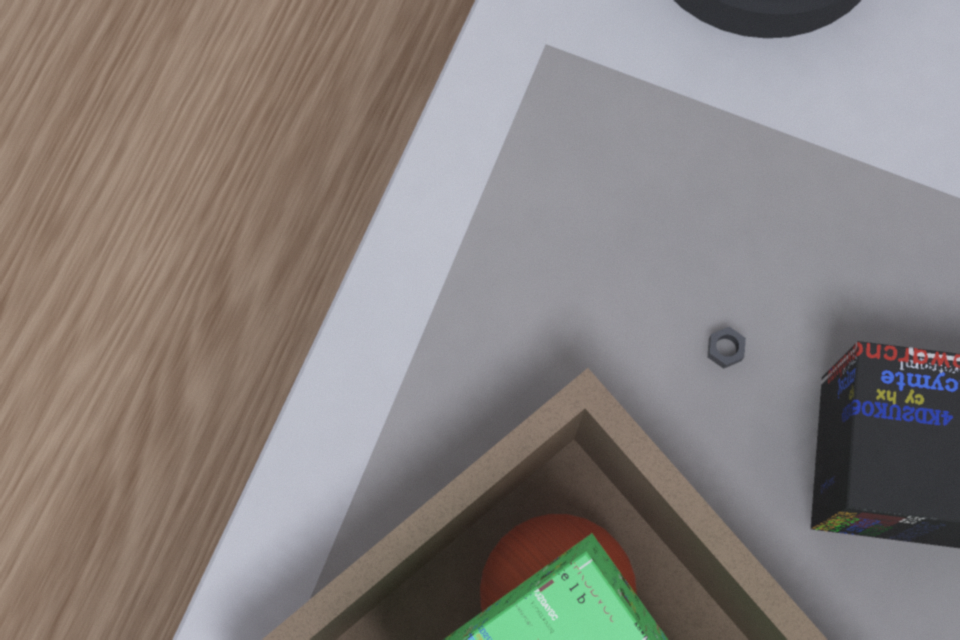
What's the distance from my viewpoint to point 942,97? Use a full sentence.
The distance between the camera and point 942,97 comes out to 76.7 cm.
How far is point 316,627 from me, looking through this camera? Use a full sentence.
In this image, the depth of point 316,627 is roughly 62.7 cm.
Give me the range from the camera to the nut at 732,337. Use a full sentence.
The camera sees the nut at 732,337 at a depth of 72.9 cm.
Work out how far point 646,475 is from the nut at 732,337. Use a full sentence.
Going straight from point 646,475 to the nut at 732,337 covers 11.4 cm.
